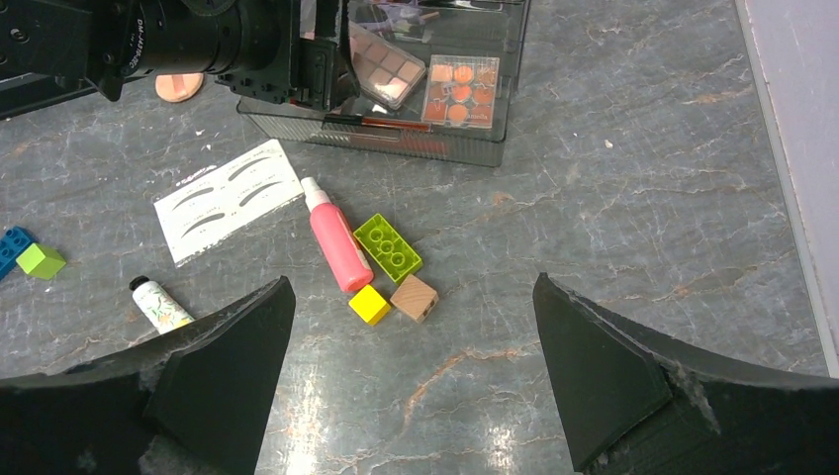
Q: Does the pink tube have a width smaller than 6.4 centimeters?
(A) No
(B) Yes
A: (B)
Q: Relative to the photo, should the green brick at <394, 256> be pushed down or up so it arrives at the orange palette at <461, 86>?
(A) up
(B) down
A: (A)
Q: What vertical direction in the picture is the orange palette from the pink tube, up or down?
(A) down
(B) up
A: (B)
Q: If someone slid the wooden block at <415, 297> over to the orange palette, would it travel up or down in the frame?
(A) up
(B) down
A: (A)
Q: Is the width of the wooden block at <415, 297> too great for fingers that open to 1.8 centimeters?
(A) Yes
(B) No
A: (A)
